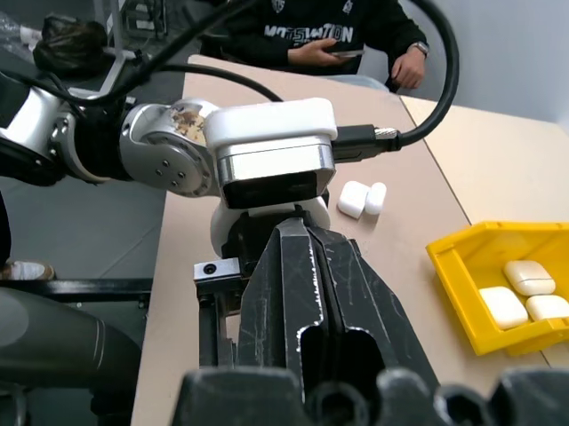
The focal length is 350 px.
**Question:** Camera distance of the point at (388, 108)? Tell me briefly.
**Answer:** Somewhere near 64.4 cm.

**Question:** Calculate the distance from the point at (24, 334) to the point at (14, 73). Tell me briefly.
**Answer:** Approximately 26.0 cm.

**Question:** Relative to the camera, is the point at (444, 35) nearer than the point at (24, 334)? (yes/no)
**Answer:** yes

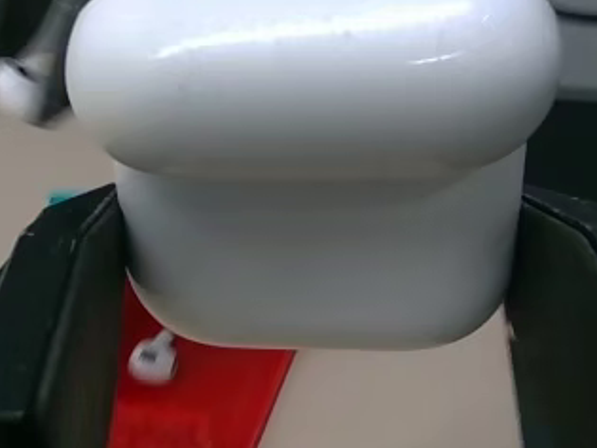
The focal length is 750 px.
**Question:** Camera distance of the point at (160, 130)? Tell me briefly.
**Answer:** Somewhere near 7.3 cm.

**Question:** Calculate the distance from the point at (175, 211) to the point at (80, 232). Tell me briefly.
**Answer:** Approximately 1.1 cm.

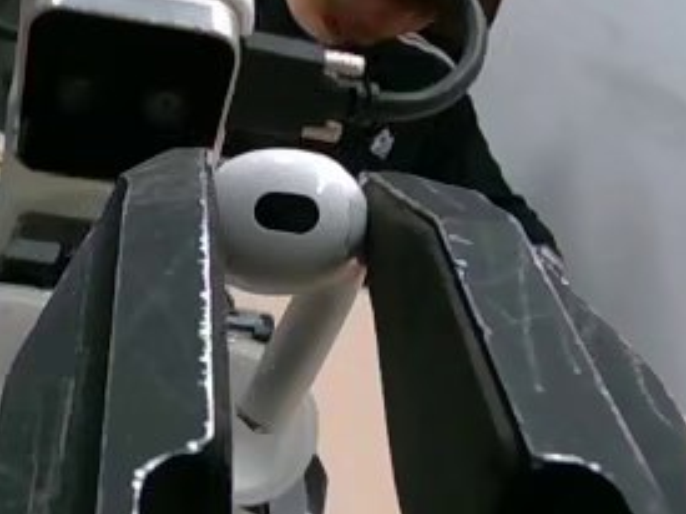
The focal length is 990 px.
**Question:** Camera distance of the point at (6, 410)? Tell me briefly.
**Answer:** Somewhere near 6.4 cm.

**Question:** Calculate the distance from the point at (6, 410) to the point at (375, 290). Tell me briefly.
**Answer:** Approximately 4.2 cm.

